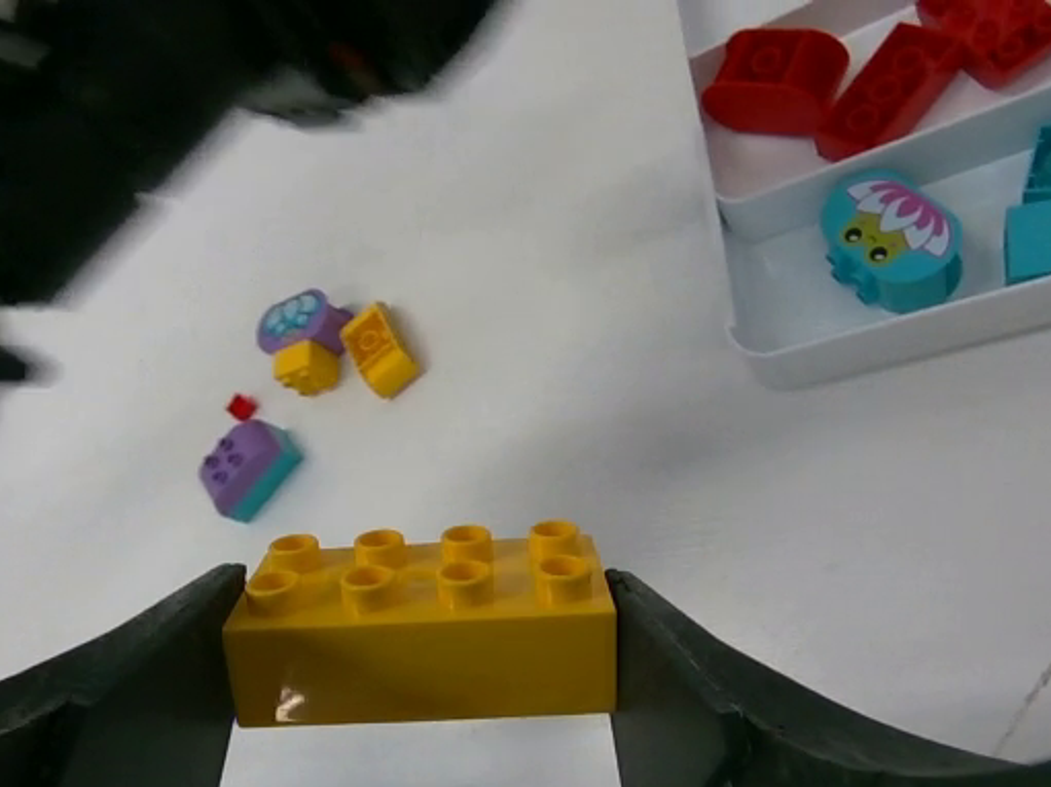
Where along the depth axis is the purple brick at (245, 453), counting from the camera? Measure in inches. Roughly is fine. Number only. 20
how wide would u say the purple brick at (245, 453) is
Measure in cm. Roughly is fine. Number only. 4
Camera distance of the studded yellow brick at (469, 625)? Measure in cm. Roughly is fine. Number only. 12
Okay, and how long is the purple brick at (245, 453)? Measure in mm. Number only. 60
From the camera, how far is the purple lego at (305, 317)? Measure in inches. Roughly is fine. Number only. 21
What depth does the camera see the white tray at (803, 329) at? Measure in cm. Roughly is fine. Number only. 39
